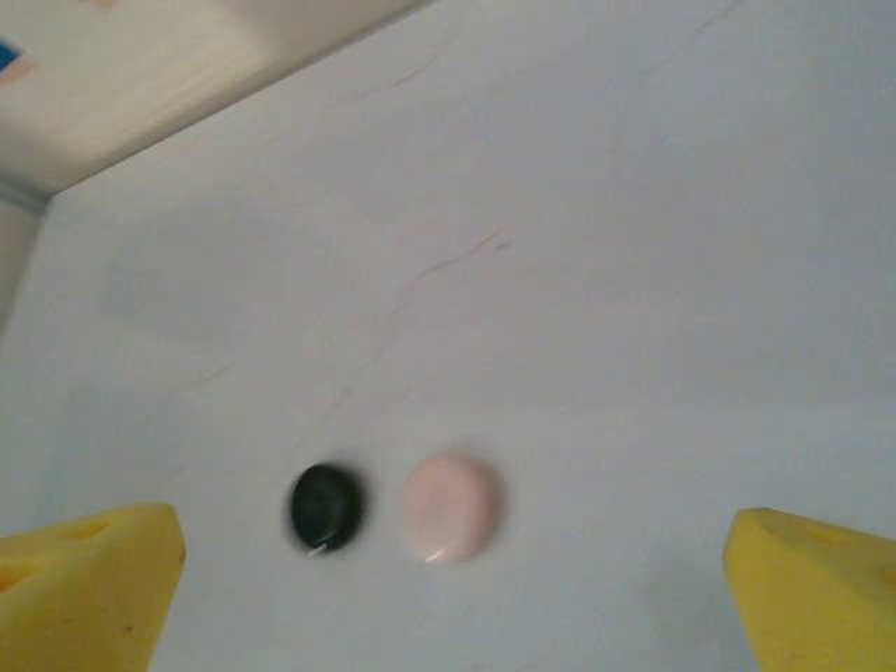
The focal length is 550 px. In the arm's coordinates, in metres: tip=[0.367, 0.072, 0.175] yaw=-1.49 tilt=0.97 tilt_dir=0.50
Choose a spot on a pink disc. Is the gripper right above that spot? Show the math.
Pink disc: at (450, 507)
Going straight down, the gripper lands at: (654, 550)
Offset right in the image ≈ -0.084 m
Offset up in the image ≈ 0.019 m
Image right, in the arm's axes = (cos(yaw), sin(yaw)) = (cos(-1.49), sin(-1.49)) = (0.081, -0.997)
Image up, in the arm's axes = (-sin(yaw), cos(yaw)) = (0.997, 0.081)
Move = offset right × image right + offset up × image up = -0.084 × (0.081, -0.997) + 0.019 × (0.997, 0.081) = (0.012, 0.085) m
New position = tip + move = (0.367, 0.072) + (0.012, 0.085) = (0.379, 0.157) m
Length of the move = √(0.012² + 0.085²) = 0.086 m
Lined up (within 0.02 m)? 0.086 ≥ 0.02, so no
